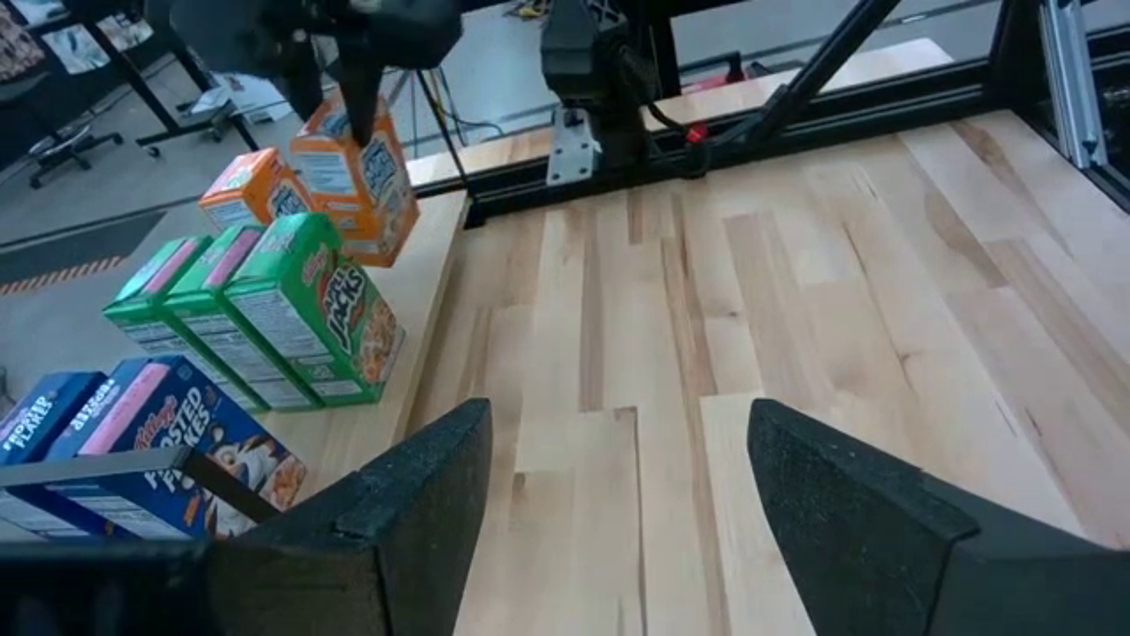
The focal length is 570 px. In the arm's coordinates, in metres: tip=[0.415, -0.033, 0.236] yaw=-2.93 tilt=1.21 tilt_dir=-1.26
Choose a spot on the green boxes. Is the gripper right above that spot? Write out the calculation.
Green boxes: pixel (265, 318)
Where the gripper would land: below the image
Gap right in the image ≈ -0.230 m
Gap up in the image ≈ 0.197 m
Image right, in the arm's axes = (cos(yaw), sin(yaw)) = (cos(-2.93), sin(-2.93)) = (-0.978, -0.210)
Image up, in the arm's axes = (-sin(yaw), cos(yaw)) = (0.210, -0.978)
Move = gap right × image right + gap up × image up = -0.230 × (-0.978, -0.210) + 0.197 × (0.210, -0.978) = (0.266, -0.144) m
Target = tip + move = (0.415, -0.033) + (0.266, -0.144) = (0.681, -0.177) m
Distance to move = √(0.266² + (-0.144)²) = 0.302 m
Lined up (within 0.02 m)? 0.302 ≥ 0.02, so no
